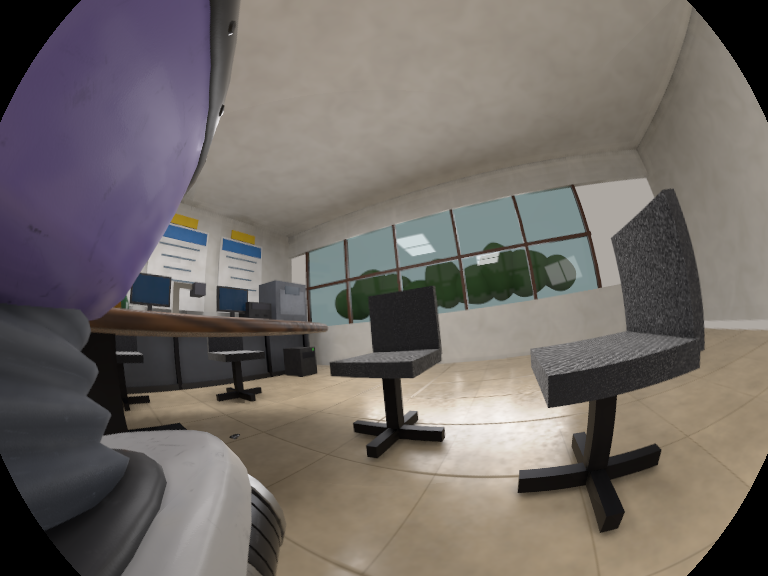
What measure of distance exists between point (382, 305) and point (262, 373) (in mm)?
3020

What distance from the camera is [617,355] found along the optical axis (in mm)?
434

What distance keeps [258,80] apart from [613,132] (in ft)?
16.808

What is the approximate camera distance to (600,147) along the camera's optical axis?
2773 mm

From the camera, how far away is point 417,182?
4.304 meters

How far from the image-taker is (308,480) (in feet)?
2.832

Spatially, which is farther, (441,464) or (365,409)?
(365,409)

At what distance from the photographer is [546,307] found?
3.335 m

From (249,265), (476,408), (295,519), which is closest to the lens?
(295,519)

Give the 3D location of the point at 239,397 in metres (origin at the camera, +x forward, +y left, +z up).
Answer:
(2.259, 1.577, -1.195)

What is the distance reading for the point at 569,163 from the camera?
322.5 centimetres

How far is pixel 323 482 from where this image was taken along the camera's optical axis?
0.854 metres

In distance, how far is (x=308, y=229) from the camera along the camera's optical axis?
5853 mm

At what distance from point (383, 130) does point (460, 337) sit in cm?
333.6

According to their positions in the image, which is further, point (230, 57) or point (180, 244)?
point (180, 244)

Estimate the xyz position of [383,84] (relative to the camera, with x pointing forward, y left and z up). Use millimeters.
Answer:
(2138, 5, 2234)

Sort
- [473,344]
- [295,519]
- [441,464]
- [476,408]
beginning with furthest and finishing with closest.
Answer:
[473,344]
[476,408]
[441,464]
[295,519]

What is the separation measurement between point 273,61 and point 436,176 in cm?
325.2

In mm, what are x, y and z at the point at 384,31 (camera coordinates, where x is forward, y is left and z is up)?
(1451, -5, 2350)

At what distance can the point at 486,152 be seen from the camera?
340.9cm

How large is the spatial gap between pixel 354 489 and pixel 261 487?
900 millimetres

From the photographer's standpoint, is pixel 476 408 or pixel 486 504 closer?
pixel 486 504

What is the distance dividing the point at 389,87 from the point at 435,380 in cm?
344.1
